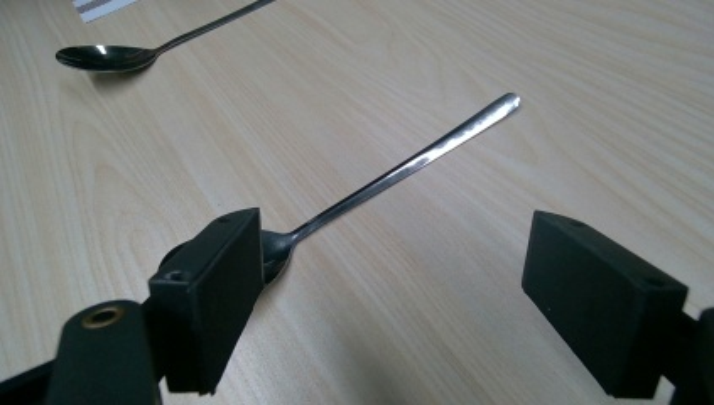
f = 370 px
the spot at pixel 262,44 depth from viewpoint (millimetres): 236
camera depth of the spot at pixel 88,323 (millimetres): 61
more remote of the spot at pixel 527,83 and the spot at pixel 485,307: spot at pixel 527,83
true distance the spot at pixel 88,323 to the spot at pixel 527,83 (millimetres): 210
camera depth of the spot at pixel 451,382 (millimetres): 129
